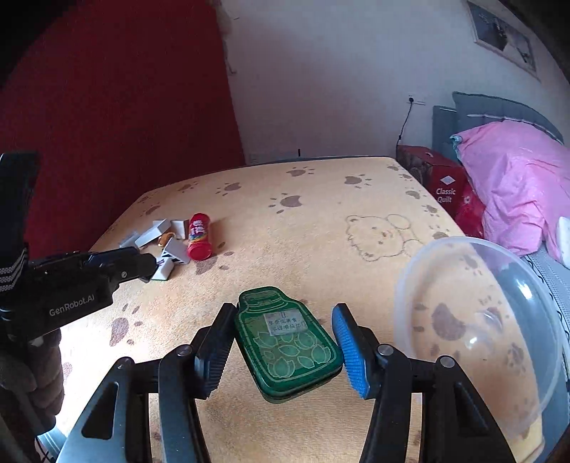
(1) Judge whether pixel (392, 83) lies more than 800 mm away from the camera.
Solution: Yes.
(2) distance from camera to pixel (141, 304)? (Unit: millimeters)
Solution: About 238 mm.
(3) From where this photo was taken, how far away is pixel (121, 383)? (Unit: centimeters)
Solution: About 4.9 cm.
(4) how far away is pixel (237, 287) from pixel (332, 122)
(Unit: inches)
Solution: About 62.1 in.
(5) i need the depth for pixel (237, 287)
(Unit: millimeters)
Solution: About 241 mm.
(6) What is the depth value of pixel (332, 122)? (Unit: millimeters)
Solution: About 1400 mm.
